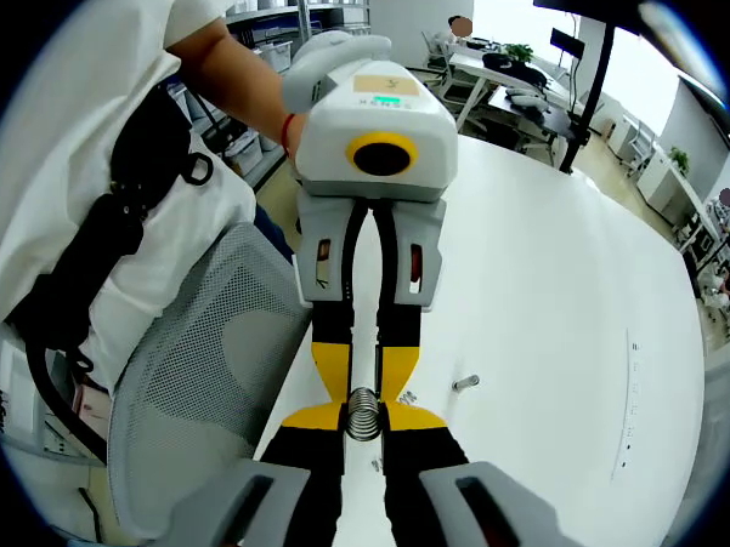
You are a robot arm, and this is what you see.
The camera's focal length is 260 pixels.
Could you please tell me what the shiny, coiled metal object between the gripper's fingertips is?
It is a metal spring.
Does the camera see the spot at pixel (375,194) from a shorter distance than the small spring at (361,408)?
no
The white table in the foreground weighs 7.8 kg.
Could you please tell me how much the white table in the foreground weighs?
The white table in the foreground weighs 7.8 kg.
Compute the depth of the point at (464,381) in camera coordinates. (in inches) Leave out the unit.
9.8
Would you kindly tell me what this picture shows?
A hand-held gripper with black and yellow fingers holds a metal coil over a white table in an office-like room, with a person in white beside it.
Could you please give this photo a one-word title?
Gripper
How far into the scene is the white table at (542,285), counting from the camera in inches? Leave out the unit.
13.8
